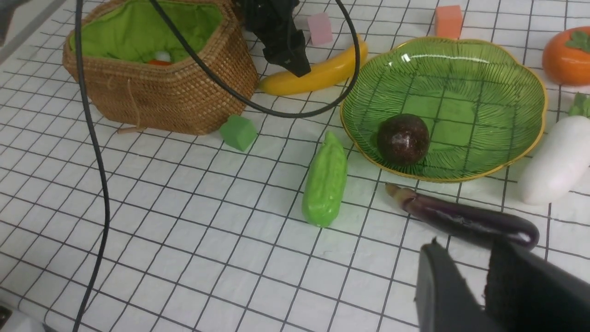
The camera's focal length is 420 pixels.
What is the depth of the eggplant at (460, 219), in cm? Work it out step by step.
Actual size ~ 3.5 cm
Endpoints: (456, 236), (464, 204)
Size in pixels = sqrt((464 - 456)**2 + (236 - 204)**2) = 33 px
Distance = focal length * actual size / size in pixels = 420 * 3.5 / 33 = 44.5 cm
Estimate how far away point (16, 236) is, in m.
0.600
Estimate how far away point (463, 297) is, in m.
0.086
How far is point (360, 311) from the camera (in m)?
0.441
